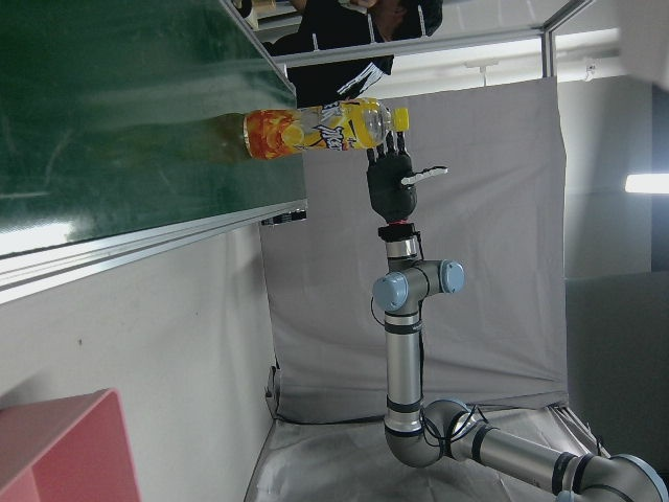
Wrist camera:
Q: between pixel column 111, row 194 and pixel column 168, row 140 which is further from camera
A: pixel column 168, row 140
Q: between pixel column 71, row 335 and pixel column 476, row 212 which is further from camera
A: pixel column 476, row 212
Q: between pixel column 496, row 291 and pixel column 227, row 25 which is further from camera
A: pixel column 496, row 291
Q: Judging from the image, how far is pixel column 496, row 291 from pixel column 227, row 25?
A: My estimate is 116.2 centimetres.
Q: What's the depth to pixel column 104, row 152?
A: Close to 28.0 centimetres.
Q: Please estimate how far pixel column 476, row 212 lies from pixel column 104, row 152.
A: I'd say 129.6 centimetres.
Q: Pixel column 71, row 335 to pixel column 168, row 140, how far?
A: Close to 30.9 centimetres.
